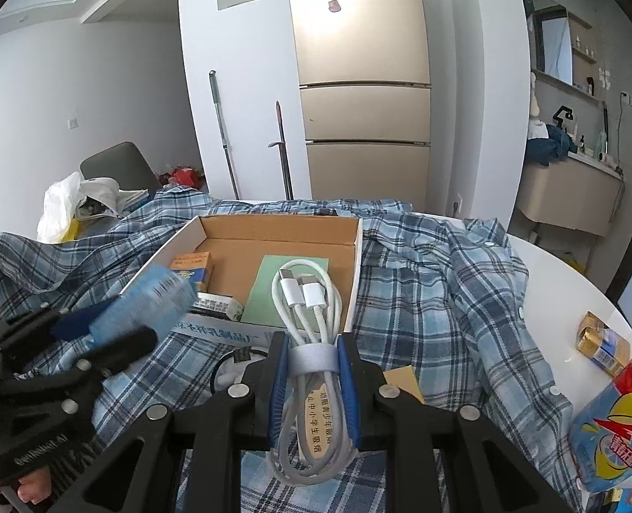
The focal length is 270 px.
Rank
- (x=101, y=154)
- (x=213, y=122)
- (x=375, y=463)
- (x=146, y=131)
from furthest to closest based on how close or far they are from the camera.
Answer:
(x=146, y=131) → (x=213, y=122) → (x=101, y=154) → (x=375, y=463)

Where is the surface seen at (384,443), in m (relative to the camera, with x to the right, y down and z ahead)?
(0.020, 0.053, 0.062)

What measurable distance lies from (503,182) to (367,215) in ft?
3.407

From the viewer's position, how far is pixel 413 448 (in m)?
0.051

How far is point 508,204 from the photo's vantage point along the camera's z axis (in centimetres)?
105.5

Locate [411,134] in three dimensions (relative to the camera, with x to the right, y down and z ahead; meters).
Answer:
(0.382, -0.490, 0.956)

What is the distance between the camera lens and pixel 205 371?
0.207 m

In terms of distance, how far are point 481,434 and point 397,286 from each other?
0.233 m

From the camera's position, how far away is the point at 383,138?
0.996 metres

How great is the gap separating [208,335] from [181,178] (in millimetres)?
2985

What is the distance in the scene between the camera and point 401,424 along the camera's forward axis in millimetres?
61

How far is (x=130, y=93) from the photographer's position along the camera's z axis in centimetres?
201.5

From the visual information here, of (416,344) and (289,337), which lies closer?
(289,337)

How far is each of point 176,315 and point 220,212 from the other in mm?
342

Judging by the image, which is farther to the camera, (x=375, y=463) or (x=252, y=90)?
(x=252, y=90)

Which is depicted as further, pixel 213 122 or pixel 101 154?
pixel 213 122

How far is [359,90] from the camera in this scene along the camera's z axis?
90.2 cm

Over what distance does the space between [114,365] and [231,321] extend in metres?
0.113

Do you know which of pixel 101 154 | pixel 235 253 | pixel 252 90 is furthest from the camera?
pixel 252 90

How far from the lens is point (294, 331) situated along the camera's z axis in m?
0.116

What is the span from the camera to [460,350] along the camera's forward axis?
20.1 centimetres

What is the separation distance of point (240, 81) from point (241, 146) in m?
0.452

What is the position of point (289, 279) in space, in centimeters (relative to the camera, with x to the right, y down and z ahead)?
(-1.3, 1.1, 13.4)
